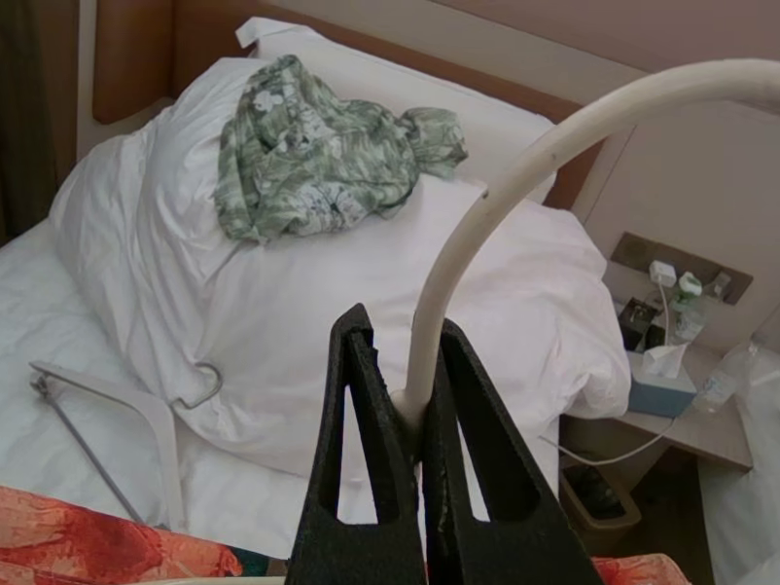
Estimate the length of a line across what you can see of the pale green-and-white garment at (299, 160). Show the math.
Physical span: about 30.6 cm
Edge pixels: (222, 133), (406, 199)
Span in pixels = sqrt((406 - 222)^2 + (199 - 133)^2) = 195 px
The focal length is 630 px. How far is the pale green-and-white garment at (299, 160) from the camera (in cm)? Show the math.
Depth = focal length * physical span / span in pixels = 630 * 30.6 / 195 = 98.9 cm
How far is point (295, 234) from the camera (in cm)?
95.5
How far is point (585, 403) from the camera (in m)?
1.212
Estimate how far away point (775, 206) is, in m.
1.512
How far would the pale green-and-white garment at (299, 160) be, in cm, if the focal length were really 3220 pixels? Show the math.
Depth = focal length * physical span / span in pixels = 3220 * 30.6 / 195 = 505.3 cm
